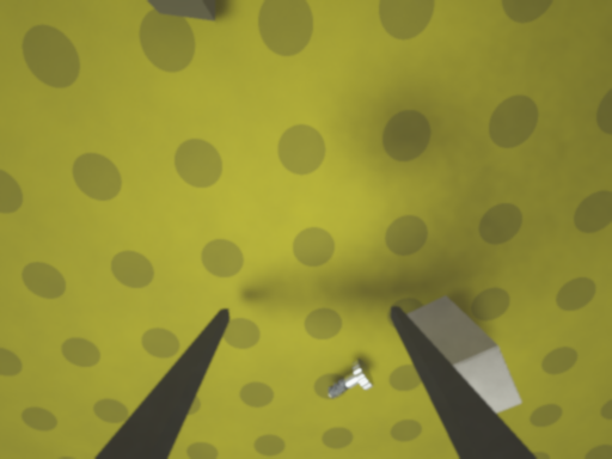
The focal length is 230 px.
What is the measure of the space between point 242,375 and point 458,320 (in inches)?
6.23

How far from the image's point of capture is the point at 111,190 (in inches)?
5.42

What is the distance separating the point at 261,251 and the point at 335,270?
0.05 m

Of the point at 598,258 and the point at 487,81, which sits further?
the point at 598,258

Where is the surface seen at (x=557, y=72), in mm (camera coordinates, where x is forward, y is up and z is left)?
(124, 83, -134)

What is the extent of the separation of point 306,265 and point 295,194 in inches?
1.89

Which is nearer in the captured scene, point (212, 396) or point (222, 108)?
point (222, 108)

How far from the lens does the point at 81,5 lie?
0.367ft

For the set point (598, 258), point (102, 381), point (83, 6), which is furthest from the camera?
point (102, 381)

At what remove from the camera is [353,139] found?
13.2cm

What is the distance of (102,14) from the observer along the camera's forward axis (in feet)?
0.37

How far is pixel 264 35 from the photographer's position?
0.12m

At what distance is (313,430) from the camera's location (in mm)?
200

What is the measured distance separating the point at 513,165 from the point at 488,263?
0.06m

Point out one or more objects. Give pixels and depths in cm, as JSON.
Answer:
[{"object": "bolt", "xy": [353, 379], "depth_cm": 16.7}, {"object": "block", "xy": [469, 352], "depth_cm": 12.3}]

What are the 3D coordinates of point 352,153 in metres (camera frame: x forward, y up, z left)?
(0.134, 0.044, -0.026)

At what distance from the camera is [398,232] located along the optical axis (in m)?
0.15

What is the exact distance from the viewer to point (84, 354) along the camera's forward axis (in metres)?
0.17
